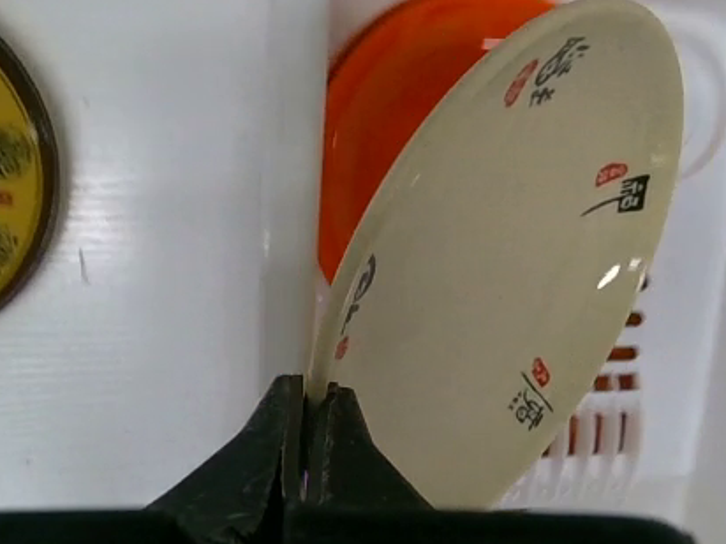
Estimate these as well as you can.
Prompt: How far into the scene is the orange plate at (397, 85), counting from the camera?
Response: I'd estimate 26.6 cm.

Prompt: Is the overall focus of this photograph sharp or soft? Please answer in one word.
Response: Soft

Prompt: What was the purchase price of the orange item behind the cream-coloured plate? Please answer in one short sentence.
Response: The photograph does not show its purchase price, so I cannot tell.

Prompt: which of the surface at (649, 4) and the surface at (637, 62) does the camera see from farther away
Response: The surface at (649, 4), it's more distant.

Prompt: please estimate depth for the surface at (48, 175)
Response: Depth: 28.0 cm.

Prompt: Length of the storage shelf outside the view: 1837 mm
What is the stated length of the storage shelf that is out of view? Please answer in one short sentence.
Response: The stated length of the storage shelf is 1837 mm.

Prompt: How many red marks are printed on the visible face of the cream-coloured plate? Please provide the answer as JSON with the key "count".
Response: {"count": 4}

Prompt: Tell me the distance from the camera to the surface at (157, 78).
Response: Its depth is about 29.7 cm.

